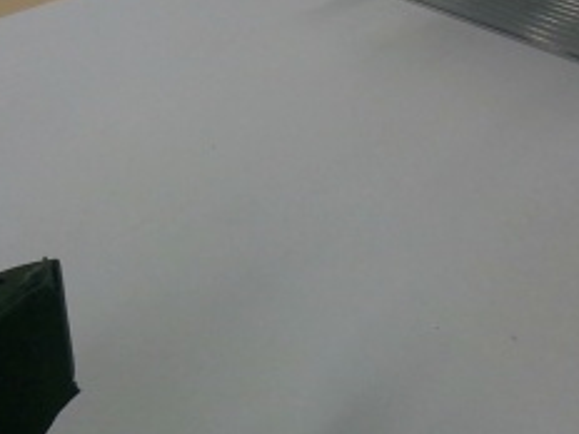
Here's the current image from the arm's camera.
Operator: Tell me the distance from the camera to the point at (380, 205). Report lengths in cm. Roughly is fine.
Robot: Depth: 24 cm.
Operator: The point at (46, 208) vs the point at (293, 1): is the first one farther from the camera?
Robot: no
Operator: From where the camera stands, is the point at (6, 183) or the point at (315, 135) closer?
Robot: I'd say the point at (6, 183).
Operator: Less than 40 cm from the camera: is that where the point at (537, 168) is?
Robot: yes
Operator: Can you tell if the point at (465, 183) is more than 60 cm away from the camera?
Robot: no
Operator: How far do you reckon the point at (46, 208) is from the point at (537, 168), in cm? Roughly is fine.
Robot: About 23 cm.
